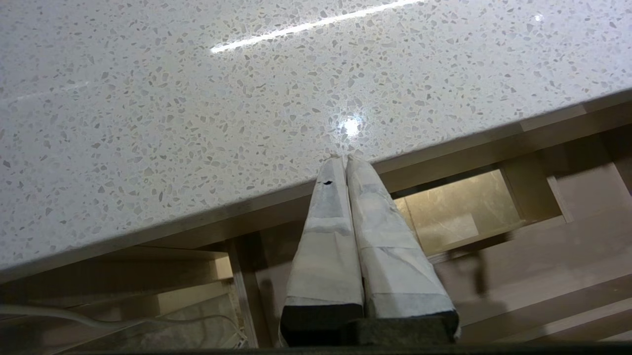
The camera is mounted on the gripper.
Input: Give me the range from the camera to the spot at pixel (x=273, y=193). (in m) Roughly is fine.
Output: 0.19 m
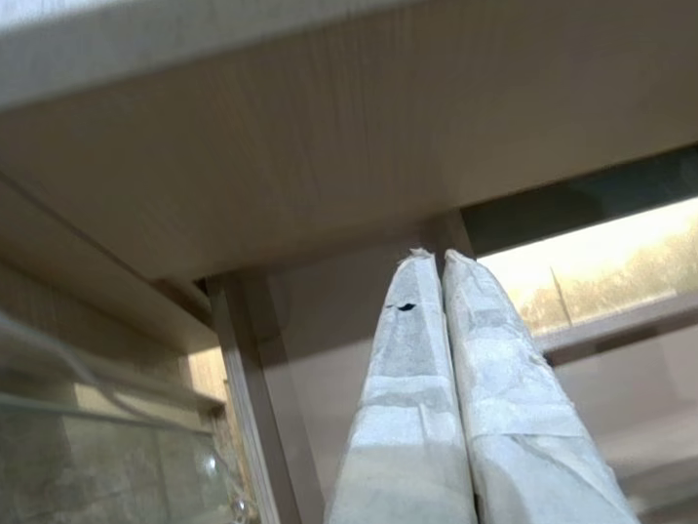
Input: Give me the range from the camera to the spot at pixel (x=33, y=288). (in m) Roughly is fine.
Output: 0.49 m
